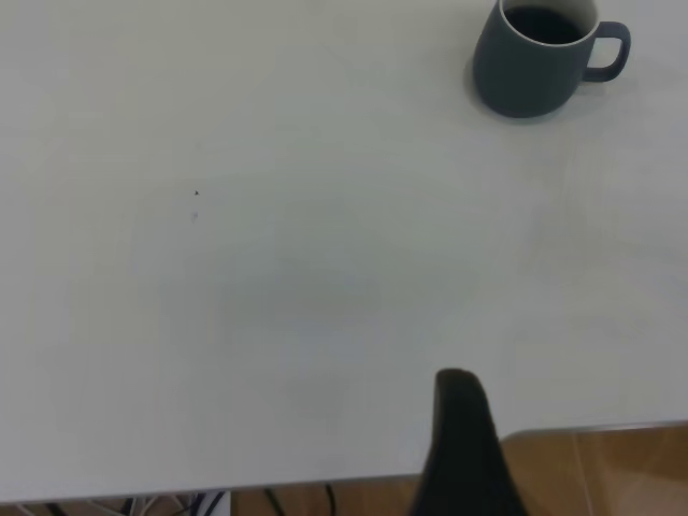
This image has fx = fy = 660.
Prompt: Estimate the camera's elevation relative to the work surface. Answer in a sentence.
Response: The camera is at 476 millimetres.

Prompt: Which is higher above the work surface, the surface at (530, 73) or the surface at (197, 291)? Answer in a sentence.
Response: The surface at (530, 73) is higher.

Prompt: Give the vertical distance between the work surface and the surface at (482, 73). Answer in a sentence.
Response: It's 28 millimetres up.

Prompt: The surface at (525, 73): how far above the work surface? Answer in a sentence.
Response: It's 59 millimetres up.

